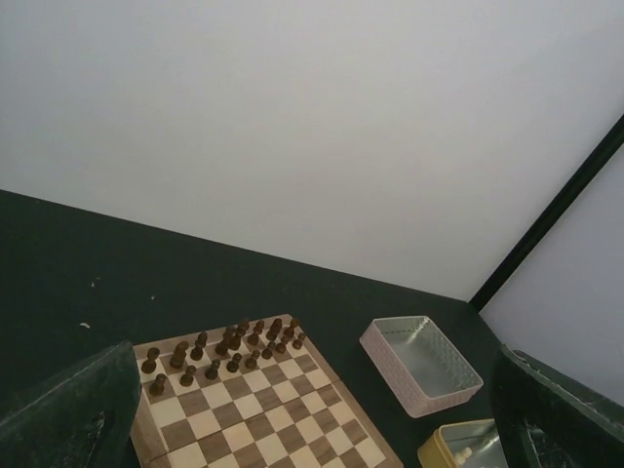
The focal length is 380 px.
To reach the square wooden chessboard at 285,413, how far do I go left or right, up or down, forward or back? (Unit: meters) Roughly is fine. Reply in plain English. The TCP reaches the square wooden chessboard at 285,413 after a tool-frame translation of 0.04 m to the left, 0.34 m down and 0.27 m forward.
